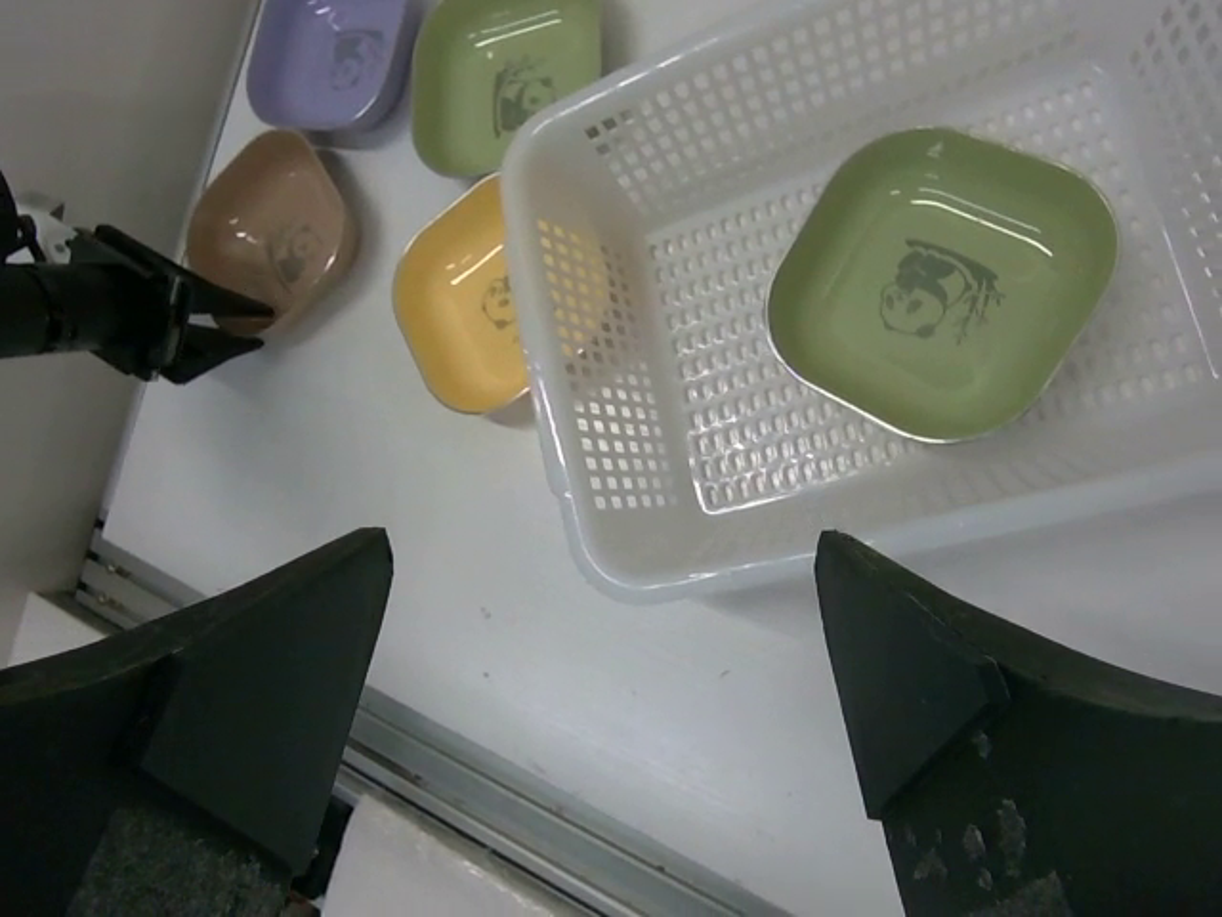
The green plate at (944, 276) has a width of 14 centimetres.
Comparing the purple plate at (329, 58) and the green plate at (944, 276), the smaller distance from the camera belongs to the green plate.
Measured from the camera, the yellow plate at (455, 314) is 53 centimetres away.
